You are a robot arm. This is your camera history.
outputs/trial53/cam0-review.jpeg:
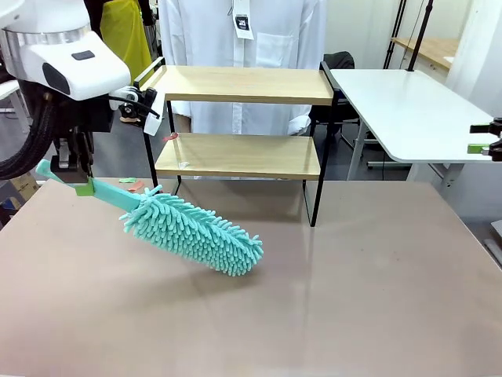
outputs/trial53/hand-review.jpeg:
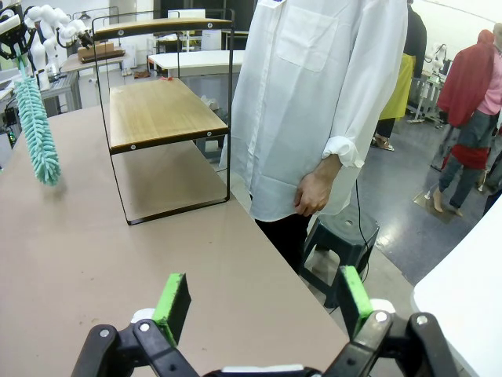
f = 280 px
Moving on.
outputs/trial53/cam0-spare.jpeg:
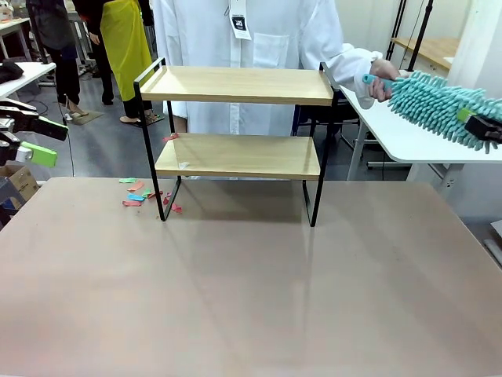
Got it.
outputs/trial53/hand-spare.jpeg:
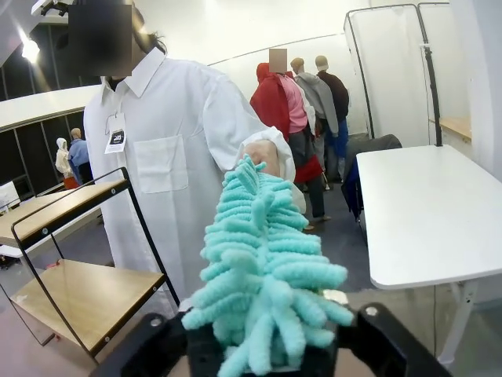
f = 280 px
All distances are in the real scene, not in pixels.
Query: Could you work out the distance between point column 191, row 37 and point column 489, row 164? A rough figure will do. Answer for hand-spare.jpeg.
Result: Point column 191, row 37 and point column 489, row 164 are 6312 millimetres apart.
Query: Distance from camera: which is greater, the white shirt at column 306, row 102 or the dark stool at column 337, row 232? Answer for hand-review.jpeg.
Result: Comparing how far the white shirt at column 306, row 102 and the dark stool at column 337, row 232 are from the camera, the farther is the dark stool.
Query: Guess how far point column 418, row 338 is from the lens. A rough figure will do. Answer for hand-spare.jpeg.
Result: Point column 418, row 338 appears at a camera distance of 1142 millimetres.
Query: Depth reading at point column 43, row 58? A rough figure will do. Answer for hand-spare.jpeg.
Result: Along the camera's viewing axis, point column 43, row 58 is 4896 millimetres out.
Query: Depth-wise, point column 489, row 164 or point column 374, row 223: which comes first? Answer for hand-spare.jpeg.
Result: Of point column 489, row 164 and point column 374, row 223, the camera is closer to point column 374, row 223.
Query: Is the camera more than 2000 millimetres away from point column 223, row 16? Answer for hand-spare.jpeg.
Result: yes
